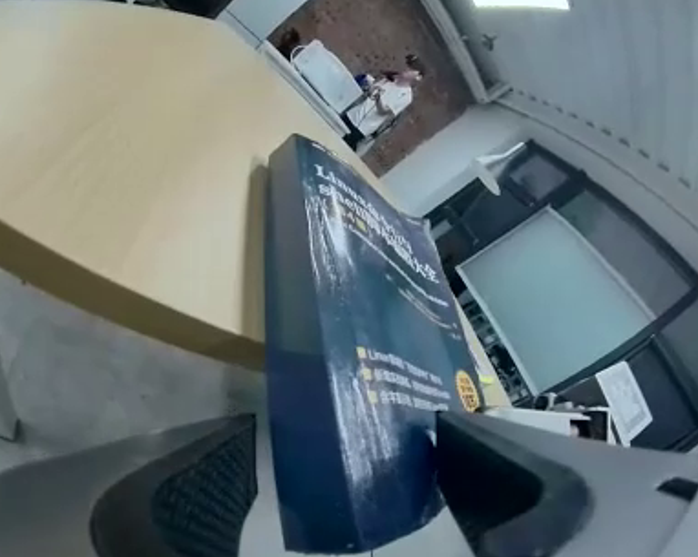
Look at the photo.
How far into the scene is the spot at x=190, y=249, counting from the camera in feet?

I'd estimate 0.4 feet.

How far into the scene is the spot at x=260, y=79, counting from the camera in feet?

Roughly 1.6 feet.

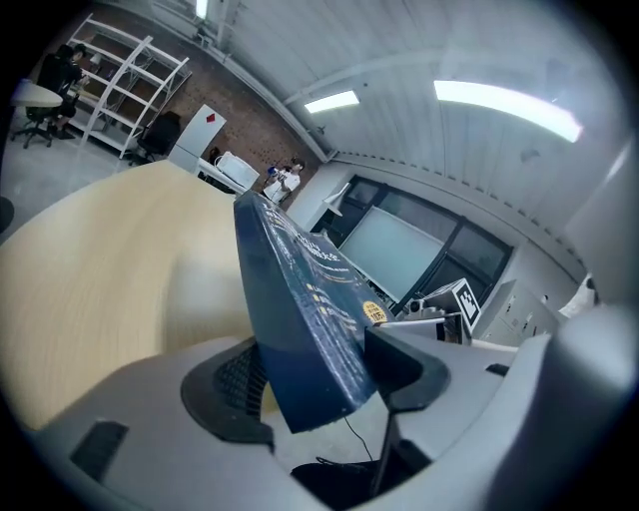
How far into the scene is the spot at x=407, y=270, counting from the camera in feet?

I'd estimate 7.5 feet.

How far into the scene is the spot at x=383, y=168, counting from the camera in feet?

Roughly 8.6 feet.

